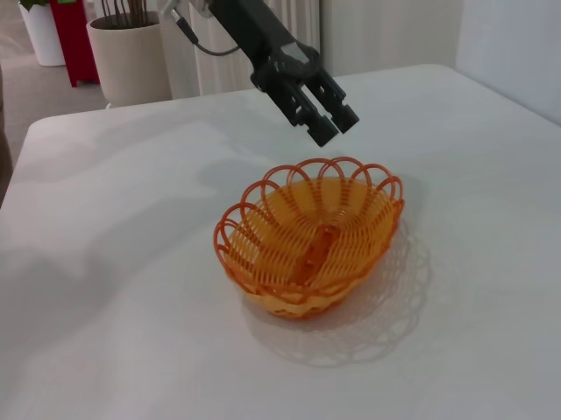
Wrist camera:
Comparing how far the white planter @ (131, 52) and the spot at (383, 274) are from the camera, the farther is the white planter @ (131, 52).
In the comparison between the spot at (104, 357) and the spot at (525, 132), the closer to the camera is the spot at (104, 357).
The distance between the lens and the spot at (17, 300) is 14.8 in.
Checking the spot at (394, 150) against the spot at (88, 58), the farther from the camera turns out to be the spot at (88, 58).
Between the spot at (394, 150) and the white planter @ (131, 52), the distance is 56.3 in.
